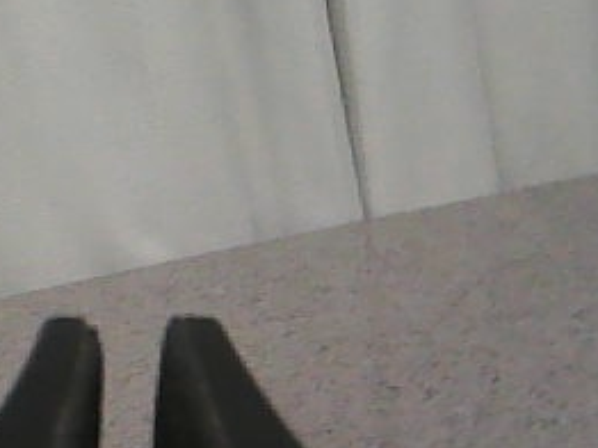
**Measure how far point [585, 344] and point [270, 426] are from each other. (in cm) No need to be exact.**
47

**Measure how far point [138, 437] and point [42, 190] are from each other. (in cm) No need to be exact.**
22

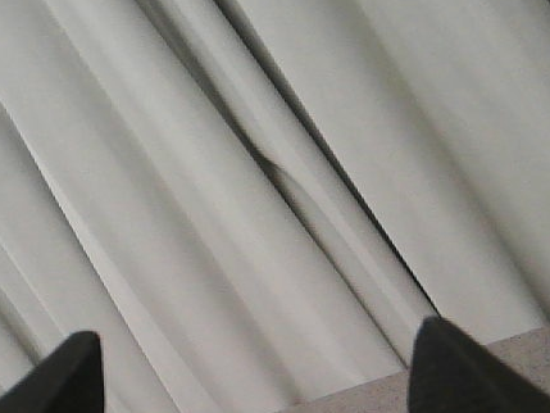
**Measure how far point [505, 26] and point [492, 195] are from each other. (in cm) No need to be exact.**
18

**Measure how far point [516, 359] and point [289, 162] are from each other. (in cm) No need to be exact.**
31

